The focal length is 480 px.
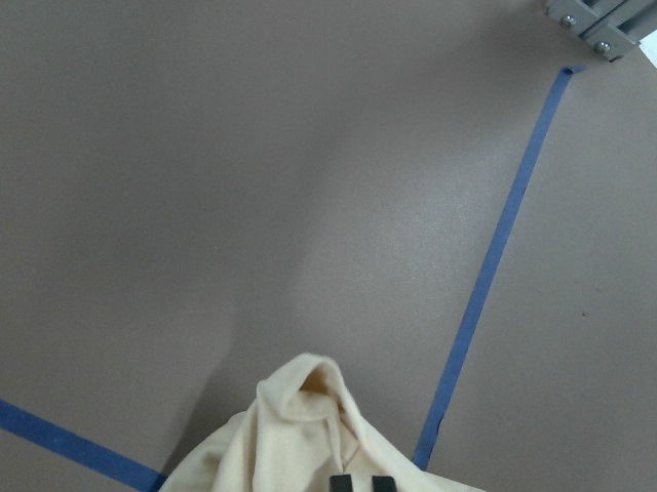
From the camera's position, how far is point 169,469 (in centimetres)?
21.7

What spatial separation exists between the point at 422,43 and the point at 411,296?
0.16 m

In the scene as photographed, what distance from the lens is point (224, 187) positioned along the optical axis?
0.818ft

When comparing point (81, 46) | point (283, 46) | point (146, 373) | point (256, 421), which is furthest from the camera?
point (283, 46)

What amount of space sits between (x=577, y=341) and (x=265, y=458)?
0.21 metres

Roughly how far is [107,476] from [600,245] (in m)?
0.32

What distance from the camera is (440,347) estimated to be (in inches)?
10.49

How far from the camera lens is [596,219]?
32.1 cm

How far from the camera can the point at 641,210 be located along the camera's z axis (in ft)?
1.10

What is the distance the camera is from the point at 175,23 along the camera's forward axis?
0.26 m

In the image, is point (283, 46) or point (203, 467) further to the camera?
point (283, 46)

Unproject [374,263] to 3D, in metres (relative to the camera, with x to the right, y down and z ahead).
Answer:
(0.025, 0.008, 0.266)

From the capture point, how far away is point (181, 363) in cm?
22.7

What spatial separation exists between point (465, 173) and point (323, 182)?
0.09m

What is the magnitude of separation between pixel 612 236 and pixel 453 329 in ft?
0.47

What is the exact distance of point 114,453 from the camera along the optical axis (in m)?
0.21

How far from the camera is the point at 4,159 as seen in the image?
221 millimetres

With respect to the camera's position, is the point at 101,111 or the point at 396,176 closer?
the point at 101,111

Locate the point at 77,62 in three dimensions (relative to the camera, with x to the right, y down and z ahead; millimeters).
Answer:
(-126, -94, 239)

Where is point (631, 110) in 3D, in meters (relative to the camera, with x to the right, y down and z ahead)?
(0.223, -0.102, 0.351)

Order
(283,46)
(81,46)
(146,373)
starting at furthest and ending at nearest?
(283,46) > (81,46) > (146,373)

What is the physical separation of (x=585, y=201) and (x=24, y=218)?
330 mm

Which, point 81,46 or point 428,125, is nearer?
point 81,46
